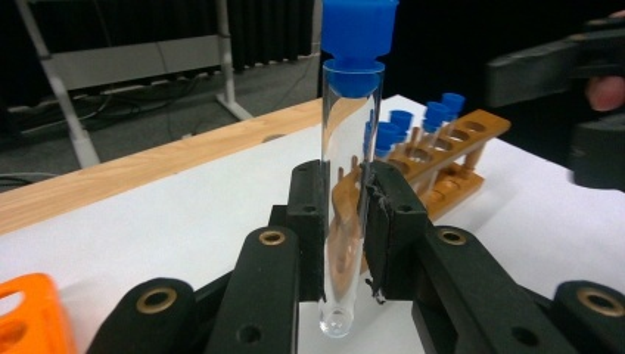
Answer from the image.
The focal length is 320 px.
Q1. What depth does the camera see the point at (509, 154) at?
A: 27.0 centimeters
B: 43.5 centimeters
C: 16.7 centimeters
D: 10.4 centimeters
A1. B

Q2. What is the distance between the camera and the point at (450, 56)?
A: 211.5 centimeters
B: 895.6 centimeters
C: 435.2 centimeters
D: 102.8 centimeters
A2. D

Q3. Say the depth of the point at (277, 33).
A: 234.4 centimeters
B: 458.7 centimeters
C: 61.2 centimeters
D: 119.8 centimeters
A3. A

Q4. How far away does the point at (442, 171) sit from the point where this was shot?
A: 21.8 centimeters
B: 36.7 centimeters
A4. B

